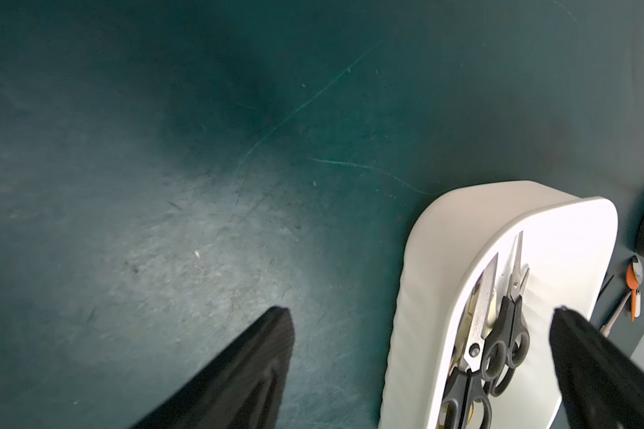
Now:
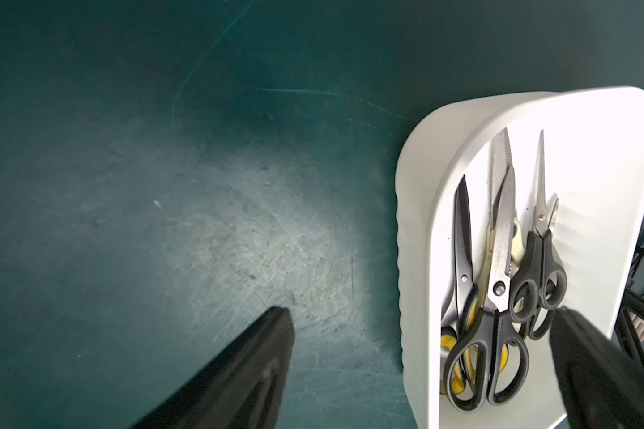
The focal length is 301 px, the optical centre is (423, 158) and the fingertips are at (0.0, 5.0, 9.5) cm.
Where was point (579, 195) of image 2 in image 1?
[547, 268]
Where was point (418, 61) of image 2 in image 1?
[439, 146]
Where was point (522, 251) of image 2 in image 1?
[495, 314]
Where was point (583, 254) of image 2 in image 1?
[544, 319]
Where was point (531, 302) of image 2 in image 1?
[500, 361]
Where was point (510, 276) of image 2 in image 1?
[484, 338]
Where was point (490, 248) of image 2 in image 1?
[470, 311]
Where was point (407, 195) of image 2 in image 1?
[414, 262]
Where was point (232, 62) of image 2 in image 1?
[295, 136]
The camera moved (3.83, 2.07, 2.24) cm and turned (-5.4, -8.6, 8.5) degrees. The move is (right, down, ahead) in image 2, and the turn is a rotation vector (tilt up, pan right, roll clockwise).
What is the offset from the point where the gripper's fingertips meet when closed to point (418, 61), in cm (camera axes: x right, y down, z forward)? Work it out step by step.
Same point in image 1: (439, 146)
Lens distortion: small
Corrected for the turn = (439, 146) rotated by (5.4, 8.6, -8.5) degrees = (481, 111)
Shift in x = 481 − 418 = 63 px
Pixels from centre = 481 − 423 = 58 px
Depth = (focal length × move right − pixels from centre × move ahead) / shift = (301 × 3.83 − 58 × 2.24) / 63 = (1152.83 − 129.92) / 63 = 1022.91 / 63 = 16.2 cm
Right of the camera ≈ -0.3 cm
Down from the camera ≈ -4.9 cm
From the fingertips = (right, down, depth) − fingertips = (-0.3, -4.9, 16.2) − (0.0, 5.0, 9.5) = (-0.3, -9.9, 6.7) cm
Between the fingers? no
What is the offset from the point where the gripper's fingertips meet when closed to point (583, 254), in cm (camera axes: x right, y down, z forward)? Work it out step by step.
Same point in image 1: (544, 319)
Lens distortion: small
Corrected for the turn = (544, 319) rotated by (5.4, 8.6, -8.5) degrees = (615, 272)
Shift in x = 615 − 583 = 32 px
Pixels from centre = 615 − 423 = 192 px
Depth = (focal length × move right − pixels from centre × move ahead) / shift = (301 × 3.83 − 192 × 2.24) / 32 = (1152.83 − 430.08) / 32 = 722.75 / 32 = 22.6 cm
Right of the camera ≈ 12.1 cm
Down from the camera ≈ 6.7 cm
From the fingertips = (right, down, depth) − fingertips = (12.1, 6.7, 22.6) − (0.0, 5.0, 9.5) = (12.1, 1.7, 13.1) cm
Between the fingers? no
